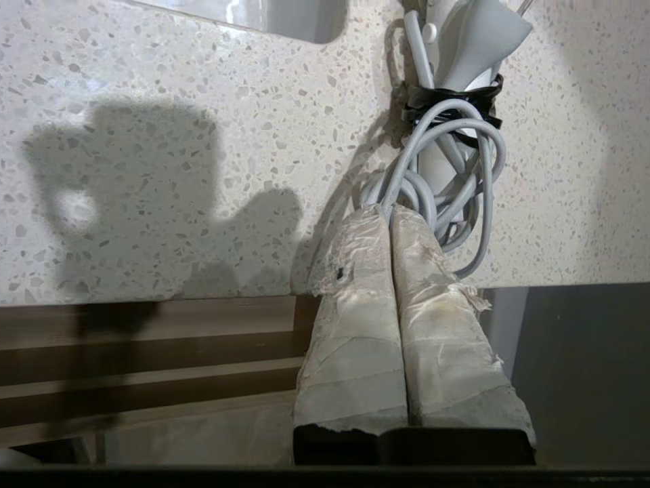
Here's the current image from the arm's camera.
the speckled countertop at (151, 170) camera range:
204 millimetres
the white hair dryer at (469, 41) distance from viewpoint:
189 millimetres
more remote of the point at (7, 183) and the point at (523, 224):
The point at (523, 224)
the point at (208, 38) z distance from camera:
201 millimetres
